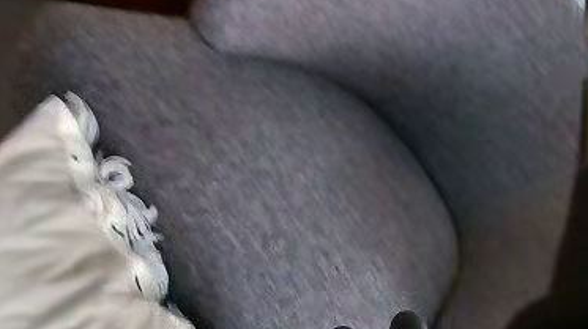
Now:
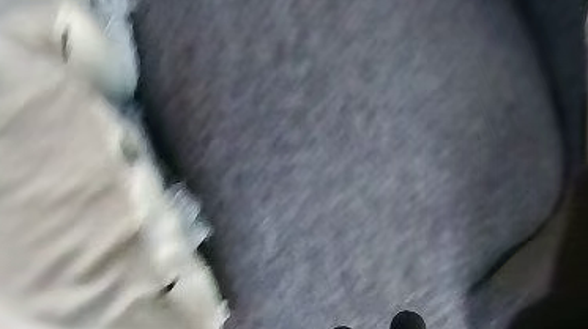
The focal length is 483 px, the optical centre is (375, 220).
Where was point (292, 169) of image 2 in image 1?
[296, 313]
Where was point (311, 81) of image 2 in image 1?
[289, 250]
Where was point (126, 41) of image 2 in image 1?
[161, 264]
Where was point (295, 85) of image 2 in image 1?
[280, 258]
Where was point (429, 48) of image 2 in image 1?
[346, 190]
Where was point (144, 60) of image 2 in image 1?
[170, 272]
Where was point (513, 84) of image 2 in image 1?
[404, 186]
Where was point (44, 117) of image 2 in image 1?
out of view
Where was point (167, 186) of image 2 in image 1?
out of view
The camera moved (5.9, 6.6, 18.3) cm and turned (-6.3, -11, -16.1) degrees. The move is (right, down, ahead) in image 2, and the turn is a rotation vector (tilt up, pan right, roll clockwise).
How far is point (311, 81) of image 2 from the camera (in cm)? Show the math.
Match in image 1: (289, 250)
Lens distortion: small
Without the rotation = (289, 250) rotated by (6.3, 11, 16.1) degrees = (384, 186)
Disparity in y = 186 - 81 = 105 px
Pixels from centre = 186 - 220 = -34 px
Depth = (focal length · move down - pixels from centre · move ahead) / disparity = (483 · 6.6 - (-34) · 18.3) / 105 = (3187.8 - (-622.2)) / 105 = 3810 / 105 = 36.3 cm
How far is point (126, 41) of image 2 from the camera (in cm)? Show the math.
Match in image 1: (161, 264)
Lens distortion: small
Without the rotation = (161, 264) rotated by (6.3, 11, 16.1) degrees = (267, 165)
Disparity in x = 267 - 126 = 141 px
Pixels from centre = 267 - 375 = -108 px
Depth = (focal length · move right - pixels from centre · move ahead) / disparity = (483 · 5.9 - (-108) · 18.3) / 141 = (2849.7 - (-1976.4)) / 141 = 4826.1 / 141 = 34.2 cm
